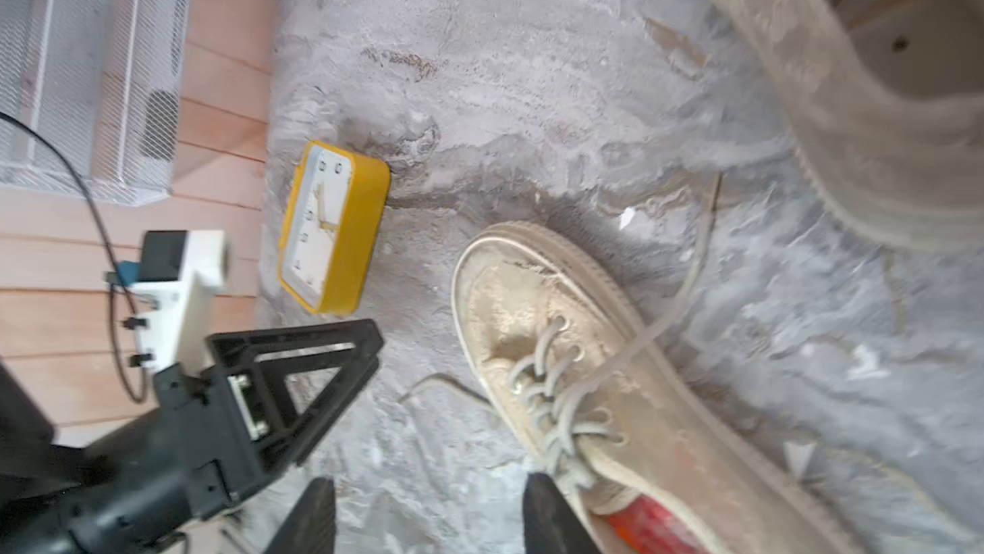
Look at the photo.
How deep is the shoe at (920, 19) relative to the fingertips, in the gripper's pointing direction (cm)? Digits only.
13.1

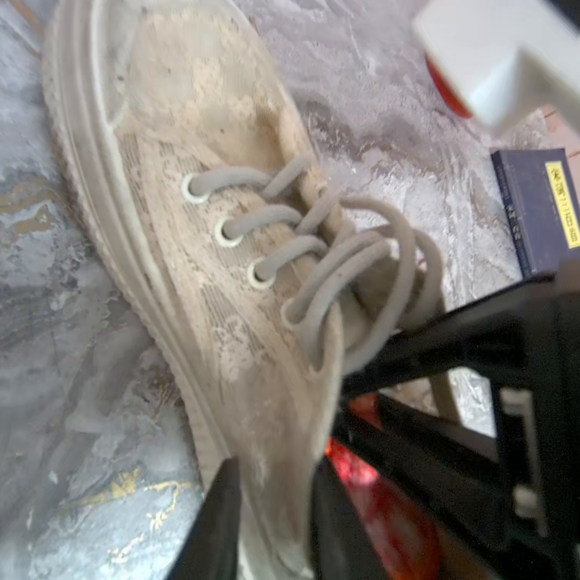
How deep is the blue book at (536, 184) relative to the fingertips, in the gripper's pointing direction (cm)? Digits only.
30.3

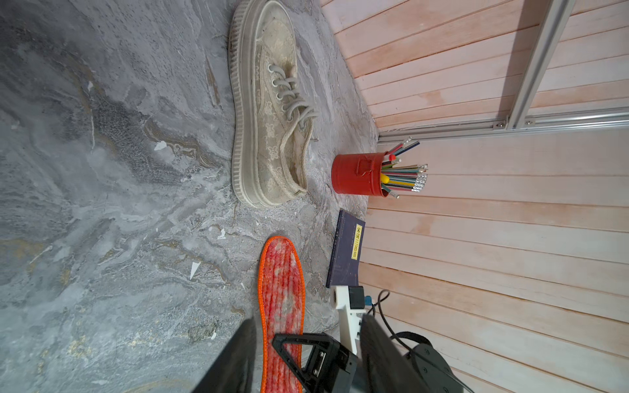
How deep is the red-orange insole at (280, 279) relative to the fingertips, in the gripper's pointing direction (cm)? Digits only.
21.2

